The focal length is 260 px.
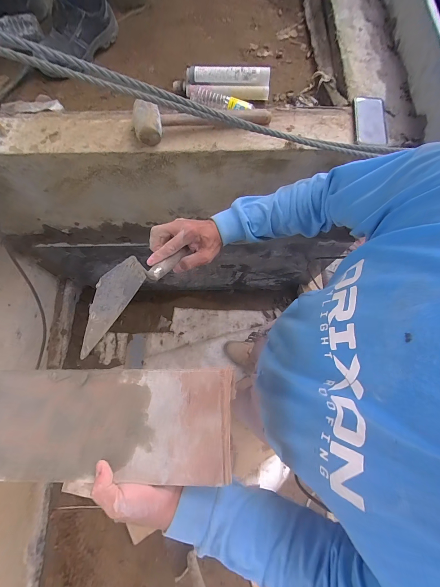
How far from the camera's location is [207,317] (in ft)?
5.025

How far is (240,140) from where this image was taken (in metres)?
0.645

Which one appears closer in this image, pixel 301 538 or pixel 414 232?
pixel 414 232

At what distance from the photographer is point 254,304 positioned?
159.7 cm

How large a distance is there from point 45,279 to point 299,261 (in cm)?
128.3

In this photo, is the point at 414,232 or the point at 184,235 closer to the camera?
the point at 414,232

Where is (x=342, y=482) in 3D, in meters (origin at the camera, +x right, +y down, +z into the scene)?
(0.105, 0.162, 0.221)

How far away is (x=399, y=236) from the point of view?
0.239 metres

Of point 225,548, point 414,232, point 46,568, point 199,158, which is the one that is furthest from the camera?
point 46,568

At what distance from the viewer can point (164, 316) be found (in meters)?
1.486

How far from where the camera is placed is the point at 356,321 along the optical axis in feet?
0.810

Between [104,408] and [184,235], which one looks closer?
[104,408]

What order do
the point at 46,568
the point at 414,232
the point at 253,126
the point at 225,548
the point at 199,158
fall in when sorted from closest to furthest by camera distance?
the point at 414,232, the point at 225,548, the point at 253,126, the point at 199,158, the point at 46,568

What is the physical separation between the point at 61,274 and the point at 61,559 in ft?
4.507

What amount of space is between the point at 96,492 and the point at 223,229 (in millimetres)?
397

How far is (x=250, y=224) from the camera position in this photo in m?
0.449

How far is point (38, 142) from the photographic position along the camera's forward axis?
0.653 metres

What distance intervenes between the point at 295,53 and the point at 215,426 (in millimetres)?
1197

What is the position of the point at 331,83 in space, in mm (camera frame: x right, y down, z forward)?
(338, -635, 780)

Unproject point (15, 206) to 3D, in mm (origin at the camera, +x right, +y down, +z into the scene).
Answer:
(-679, -288, 857)

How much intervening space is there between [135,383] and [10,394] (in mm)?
161

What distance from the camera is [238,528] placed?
29.4 cm

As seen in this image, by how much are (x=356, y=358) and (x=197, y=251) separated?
28.8cm
